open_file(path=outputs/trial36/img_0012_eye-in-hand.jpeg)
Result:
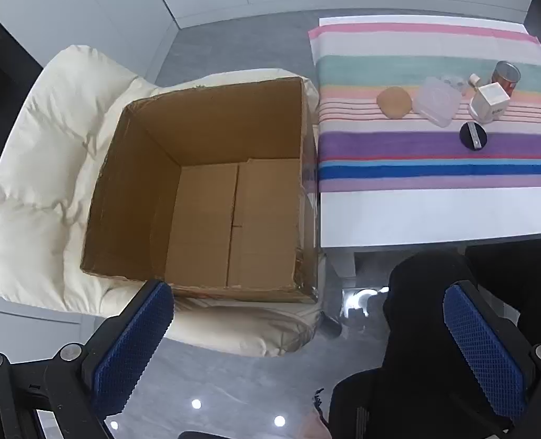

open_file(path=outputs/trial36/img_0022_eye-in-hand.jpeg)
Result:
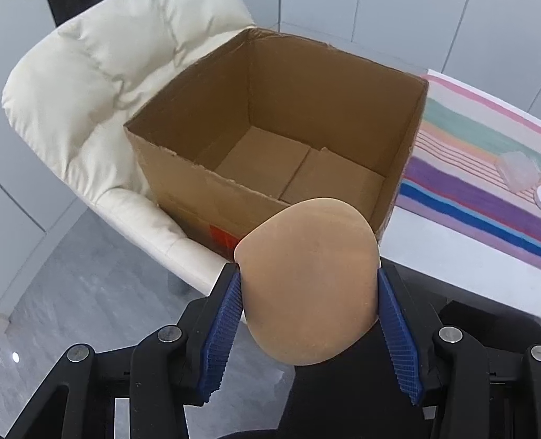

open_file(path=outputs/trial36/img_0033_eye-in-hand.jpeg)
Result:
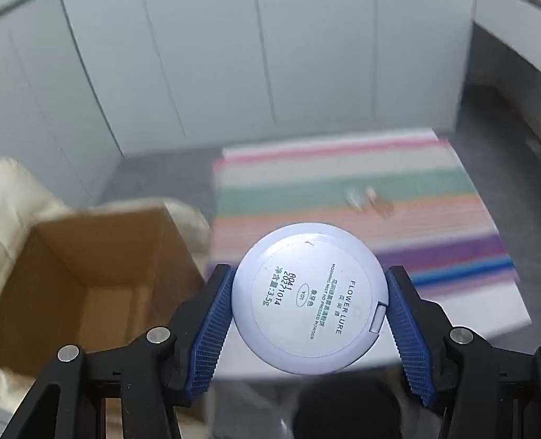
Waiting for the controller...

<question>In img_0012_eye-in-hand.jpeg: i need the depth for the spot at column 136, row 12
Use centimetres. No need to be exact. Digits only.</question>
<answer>114</answer>
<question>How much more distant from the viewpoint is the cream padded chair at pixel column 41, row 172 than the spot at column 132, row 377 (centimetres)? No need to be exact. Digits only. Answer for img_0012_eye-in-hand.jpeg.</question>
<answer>40</answer>
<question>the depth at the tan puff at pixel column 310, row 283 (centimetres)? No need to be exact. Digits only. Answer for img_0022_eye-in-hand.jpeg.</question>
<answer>11</answer>
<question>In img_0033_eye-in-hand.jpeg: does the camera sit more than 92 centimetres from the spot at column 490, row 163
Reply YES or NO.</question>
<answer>YES</answer>
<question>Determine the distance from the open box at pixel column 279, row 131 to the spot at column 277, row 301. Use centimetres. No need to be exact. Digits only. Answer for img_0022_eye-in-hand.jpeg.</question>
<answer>53</answer>
